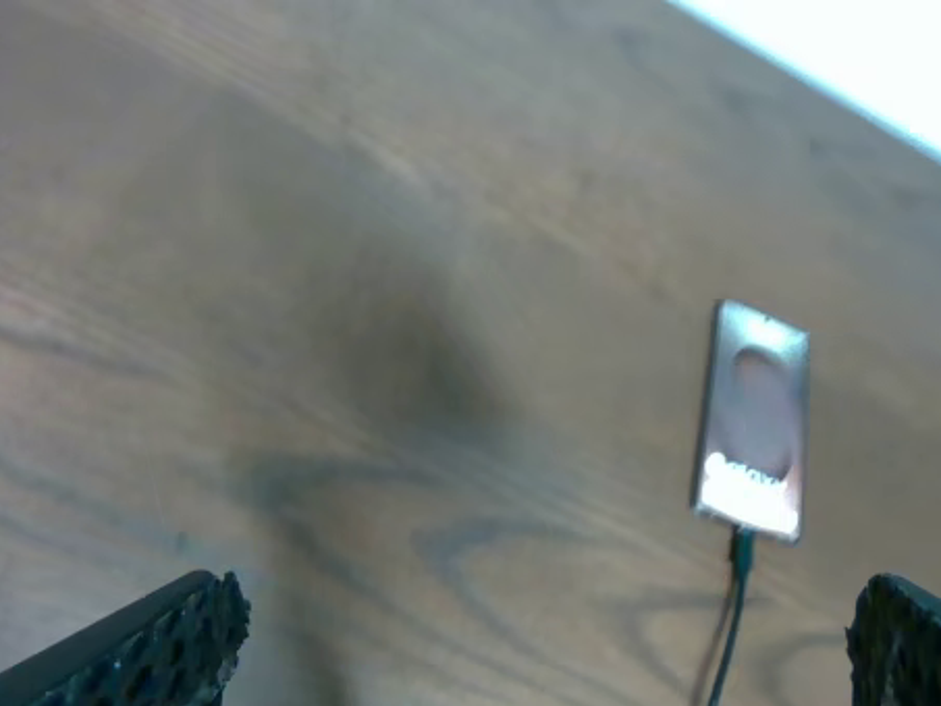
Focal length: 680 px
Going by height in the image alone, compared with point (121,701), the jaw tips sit higher.
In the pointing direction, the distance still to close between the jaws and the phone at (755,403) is 0.339 m.
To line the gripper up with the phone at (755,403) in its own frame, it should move 0.141 m right and 0.151 m down.
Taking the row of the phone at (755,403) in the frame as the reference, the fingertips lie below it.
